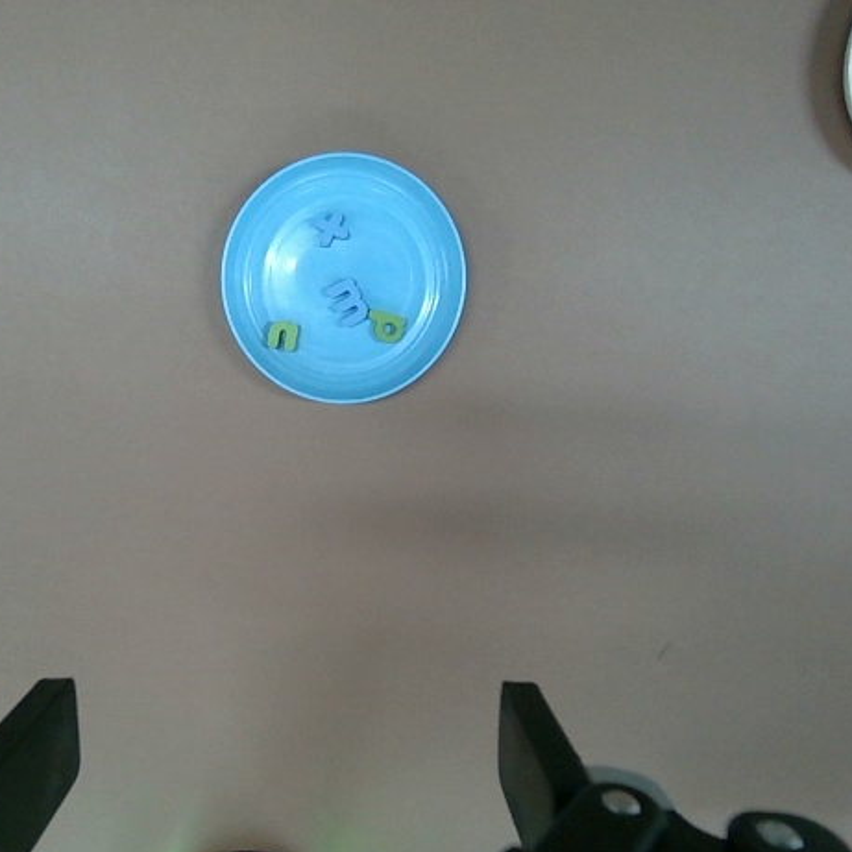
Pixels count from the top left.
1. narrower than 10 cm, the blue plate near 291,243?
no
